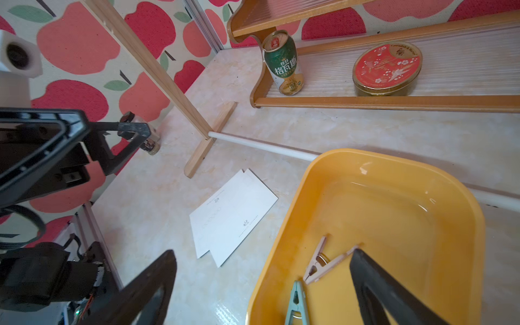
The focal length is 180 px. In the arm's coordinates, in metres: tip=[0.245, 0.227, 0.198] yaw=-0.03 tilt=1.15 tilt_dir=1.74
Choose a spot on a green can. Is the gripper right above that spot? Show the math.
Green can: at (280, 55)
Where the gripper would land: (321, 286)
Gap right in the picture ≈ 0.005 m (measured parallel to the ground, though from here the point appears left of the landing spot)
Gap up in the picture ≈ 0.334 m
Picture right, in the arm's axes = (cos(yaw), sin(yaw)) = (cos(-0.03), sin(-0.03)) = (1.000, -0.030)
Picture up, in the arm's axes = (-sin(yaw), cos(yaw)) = (0.030, 1.000)
Move = gap right × picture right + gap up × picture up = 0.005 × (1.000, -0.030) + 0.334 × (0.030, 1.000) = (0.015, 0.334) m
New position = tip + move = (0.245, 0.227) + (0.015, 0.334) = (0.260, 0.561) m
Length of the move = √(0.015² + 0.334²) = 0.334 m
Lined up (within 0.02 m)? 0.334 ≥ 0.02, so no
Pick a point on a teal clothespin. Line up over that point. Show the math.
Teal clothespin: at (296, 301)
Where the gripper would land: (321, 286)
Gap right in the picture ≈ -0.031 m
Gap up in the picture ≈ -0.015 m
Picture right, in the arm's axes = (cos(yaw), sin(yaw)) = (cos(-0.03), sin(-0.03)) = (1.000, -0.030)
Picture up, in the arm's axes = (-sin(yaw), cos(yaw)) = (0.030, 1.000)
Move = gap right × picture right + gap up × picture up = -0.031 × (1.000, -0.030) + (-0.015) × (0.030, 1.000) = (-0.031, -0.014) m
New position = tip + move = (0.245, 0.227) + (-0.031, -0.014) = (0.214, 0.213) m
Length of the move = √((-0.031)² + (-0.014)²) = 0.034 m
Already lined up (within 0.02 m)? 0.034 ≥ 0.02, so no
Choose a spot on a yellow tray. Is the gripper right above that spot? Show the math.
Yellow tray: at (389, 202)
Where the gripper would land: (321, 286)
Gap right in the picture ≈ 0.105 m
Gap up in the picture ≈ 0.084 m
Picture right, in the arm's axes = (cos(yaw), sin(yaw)) = (cos(-0.03), sin(-0.03)) = (1.000, -0.030)
Picture up, in the arm's axes = (-sin(yaw), cos(yaw)) = (0.030, 1.000)
Move = gap right × picture right + gap up × picture up = 0.105 × (1.000, -0.030) + 0.084 × (0.030, 1.000) = (0.108, 0.081) m
New position = tip + move = (0.245, 0.227) + (0.108, 0.081) = (0.353, 0.308) m
Length of the move = √(0.108² + 0.081²) = 0.135 m
Lined up (within 0.02 m)? 0.135 ≥ 0.02, so no
